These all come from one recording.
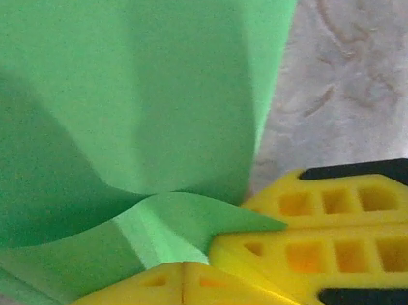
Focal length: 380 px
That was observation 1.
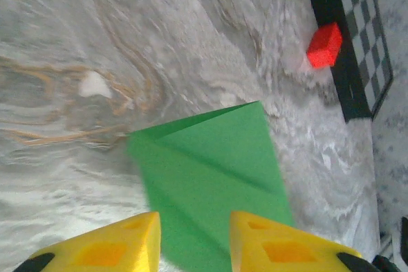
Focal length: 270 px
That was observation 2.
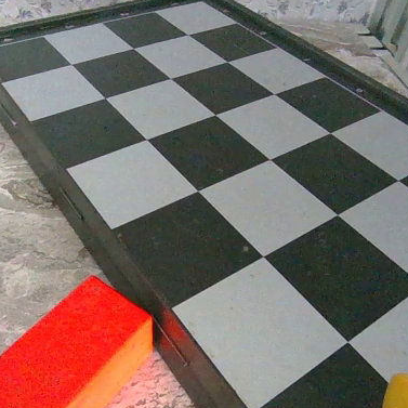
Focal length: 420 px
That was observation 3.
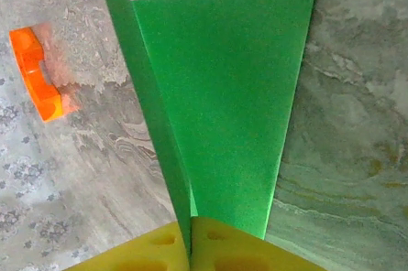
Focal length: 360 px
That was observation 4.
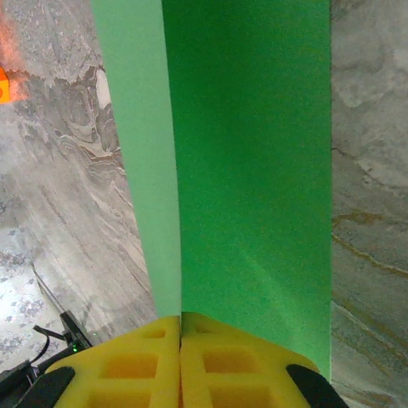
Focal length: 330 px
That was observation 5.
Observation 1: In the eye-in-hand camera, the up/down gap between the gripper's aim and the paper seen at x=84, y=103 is 45 mm up.
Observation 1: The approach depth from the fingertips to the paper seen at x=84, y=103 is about 5 mm.
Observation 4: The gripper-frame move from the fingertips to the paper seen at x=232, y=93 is 12 mm right, 31 mm up and 24 mm forward.
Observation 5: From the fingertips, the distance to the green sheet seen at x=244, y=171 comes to 48 mm.
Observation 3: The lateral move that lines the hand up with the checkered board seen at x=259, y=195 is 34 mm right.
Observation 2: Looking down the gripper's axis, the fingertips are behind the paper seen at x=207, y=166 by 62 mm.
